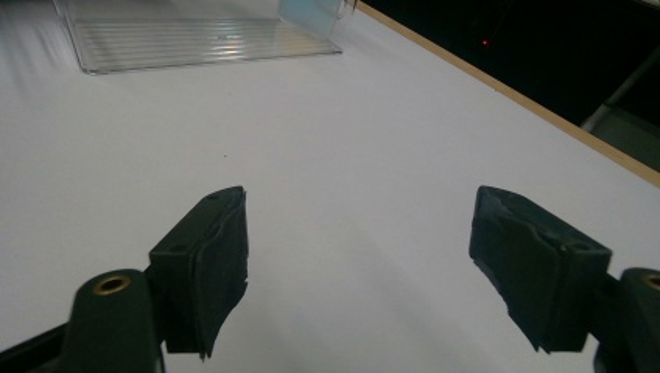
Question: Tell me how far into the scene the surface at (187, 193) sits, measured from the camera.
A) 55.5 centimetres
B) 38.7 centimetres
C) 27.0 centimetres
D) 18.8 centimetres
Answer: D)

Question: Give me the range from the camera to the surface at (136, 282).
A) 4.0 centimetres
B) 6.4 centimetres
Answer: B)

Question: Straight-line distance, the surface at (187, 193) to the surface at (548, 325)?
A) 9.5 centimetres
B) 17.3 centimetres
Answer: B)

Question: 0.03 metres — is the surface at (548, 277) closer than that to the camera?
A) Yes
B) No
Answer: B)

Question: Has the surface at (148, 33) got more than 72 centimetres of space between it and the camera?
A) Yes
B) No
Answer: B)

